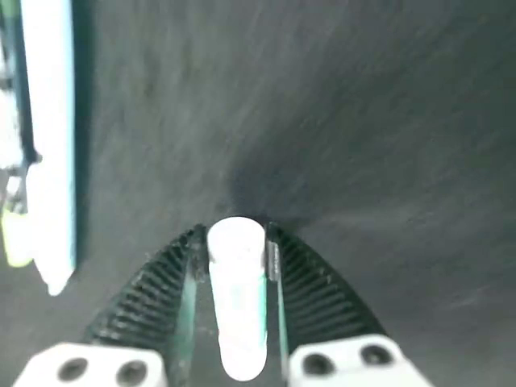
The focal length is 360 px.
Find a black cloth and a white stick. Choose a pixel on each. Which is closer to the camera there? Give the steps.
Black cloth: pixel (363, 121), depth ~ 10.6 cm
White stick: pixel (239, 306), depth ~ 12.8 cm
Comparison: 10.6 < 12.8
Answer: black cloth
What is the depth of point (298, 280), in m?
0.104
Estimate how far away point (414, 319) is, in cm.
15.6
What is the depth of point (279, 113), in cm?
10.8
